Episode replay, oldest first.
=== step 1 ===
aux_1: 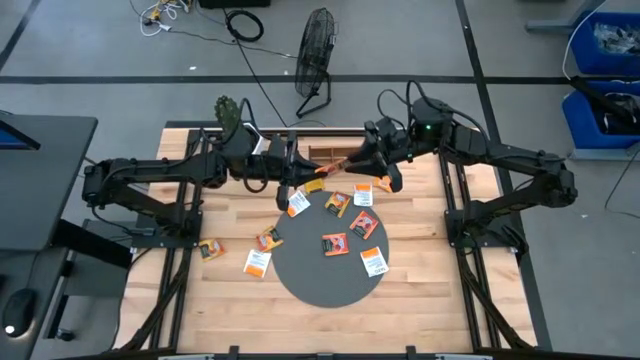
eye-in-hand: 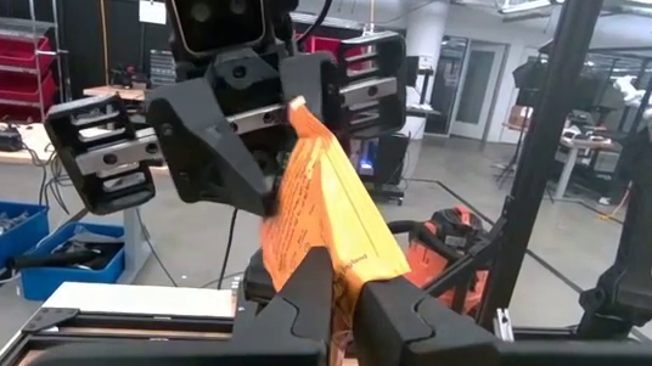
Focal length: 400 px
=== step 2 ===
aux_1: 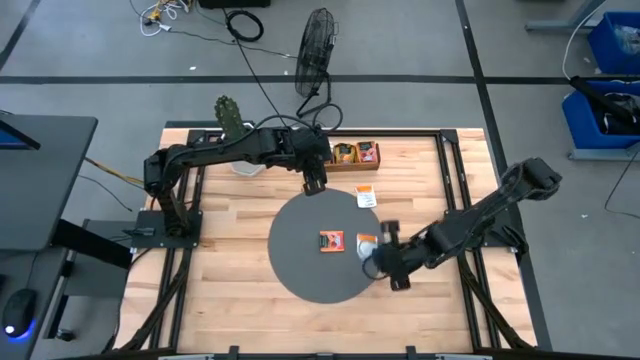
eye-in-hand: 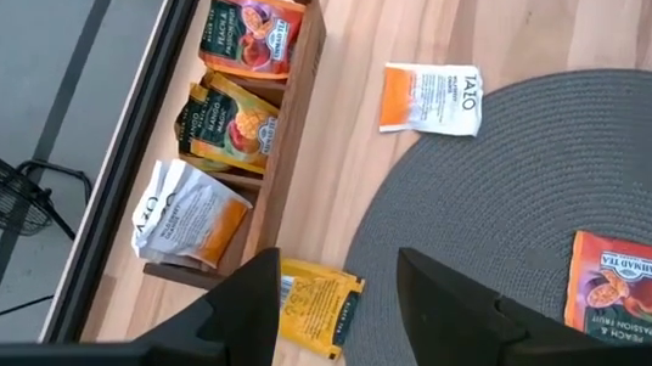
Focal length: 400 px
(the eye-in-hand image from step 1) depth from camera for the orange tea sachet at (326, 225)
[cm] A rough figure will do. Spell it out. ten centimetres
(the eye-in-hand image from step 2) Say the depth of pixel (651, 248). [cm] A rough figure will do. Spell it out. twenty-eight centimetres
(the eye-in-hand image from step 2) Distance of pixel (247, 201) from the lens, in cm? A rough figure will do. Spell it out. thirty-two centimetres
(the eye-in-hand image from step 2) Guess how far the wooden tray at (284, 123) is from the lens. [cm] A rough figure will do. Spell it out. thirty centimetres
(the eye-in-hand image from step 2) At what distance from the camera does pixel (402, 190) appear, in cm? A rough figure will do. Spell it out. thirty-two centimetres
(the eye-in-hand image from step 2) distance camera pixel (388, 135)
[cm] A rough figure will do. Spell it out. thirty-three centimetres
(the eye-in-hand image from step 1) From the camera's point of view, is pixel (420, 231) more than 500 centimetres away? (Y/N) N
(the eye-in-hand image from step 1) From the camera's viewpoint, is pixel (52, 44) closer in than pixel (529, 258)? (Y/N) N
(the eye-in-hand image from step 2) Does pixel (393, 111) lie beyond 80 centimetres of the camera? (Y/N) N
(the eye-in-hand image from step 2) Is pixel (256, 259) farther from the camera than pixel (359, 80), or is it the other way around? pixel (359, 80)
